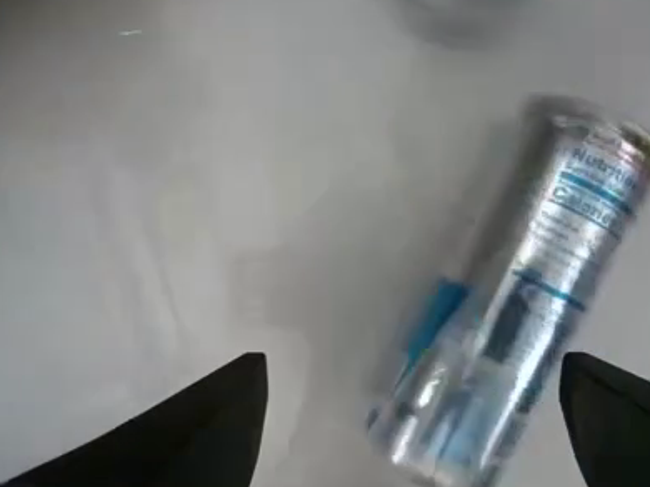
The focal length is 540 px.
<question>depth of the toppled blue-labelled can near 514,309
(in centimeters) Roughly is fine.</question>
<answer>17 centimeters</answer>
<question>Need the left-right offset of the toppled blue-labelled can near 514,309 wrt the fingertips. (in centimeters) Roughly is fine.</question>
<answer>4 centimeters to the right</answer>
